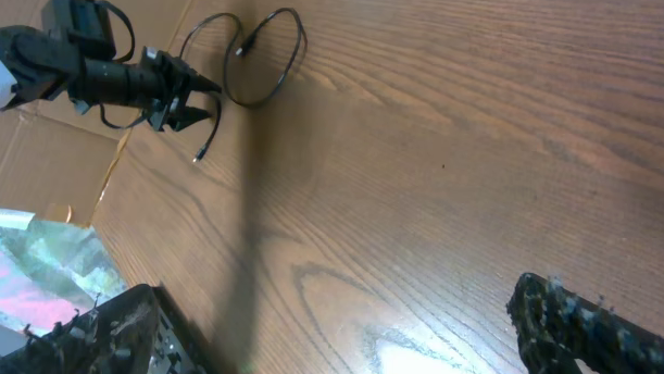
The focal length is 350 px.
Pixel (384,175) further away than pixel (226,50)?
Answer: No.
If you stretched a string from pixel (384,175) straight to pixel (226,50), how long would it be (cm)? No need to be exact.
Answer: 41
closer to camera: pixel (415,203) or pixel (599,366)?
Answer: pixel (599,366)
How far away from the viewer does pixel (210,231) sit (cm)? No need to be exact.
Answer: 52
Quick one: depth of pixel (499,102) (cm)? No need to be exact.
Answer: 32
